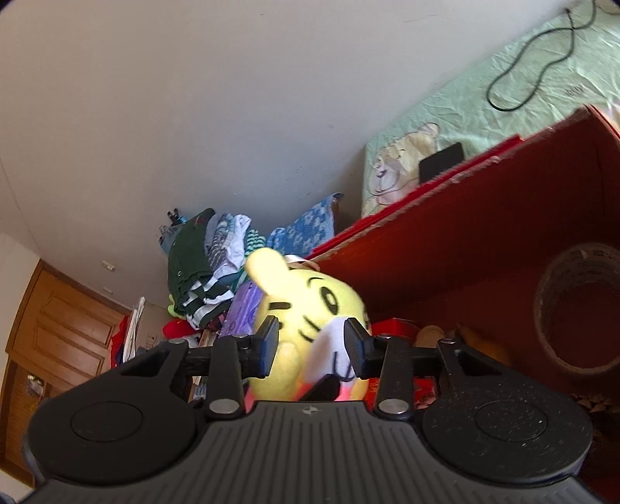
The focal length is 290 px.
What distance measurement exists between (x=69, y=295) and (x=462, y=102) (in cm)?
270.7

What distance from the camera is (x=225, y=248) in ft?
2.080

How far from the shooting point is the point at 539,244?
0.562 ft

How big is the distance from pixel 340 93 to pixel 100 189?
0.865m

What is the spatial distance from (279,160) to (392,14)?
0.405m

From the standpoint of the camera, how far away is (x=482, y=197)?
6.08 inches

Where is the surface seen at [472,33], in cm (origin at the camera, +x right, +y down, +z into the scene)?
(26.6, -36.1, 32.0)

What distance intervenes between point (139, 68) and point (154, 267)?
100.4 centimetres

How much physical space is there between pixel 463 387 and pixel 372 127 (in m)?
0.556

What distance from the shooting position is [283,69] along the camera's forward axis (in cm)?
45.3

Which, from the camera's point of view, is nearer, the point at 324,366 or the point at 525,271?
the point at 324,366

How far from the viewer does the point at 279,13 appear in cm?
35.9

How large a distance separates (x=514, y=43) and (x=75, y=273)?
8.501 feet

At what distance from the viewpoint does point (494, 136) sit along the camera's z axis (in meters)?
0.289

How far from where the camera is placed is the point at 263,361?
0.100m

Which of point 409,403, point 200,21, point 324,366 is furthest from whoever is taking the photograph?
point 200,21

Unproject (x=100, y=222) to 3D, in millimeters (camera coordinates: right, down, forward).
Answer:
(-899, -125, 991)

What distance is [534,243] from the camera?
173mm

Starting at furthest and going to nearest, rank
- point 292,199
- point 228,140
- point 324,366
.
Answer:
point 292,199 > point 228,140 > point 324,366

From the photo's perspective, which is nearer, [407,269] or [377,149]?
[407,269]

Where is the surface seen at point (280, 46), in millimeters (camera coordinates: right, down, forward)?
(-55, -360, 413)

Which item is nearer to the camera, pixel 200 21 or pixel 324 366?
pixel 324 366

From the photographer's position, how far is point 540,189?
133 millimetres
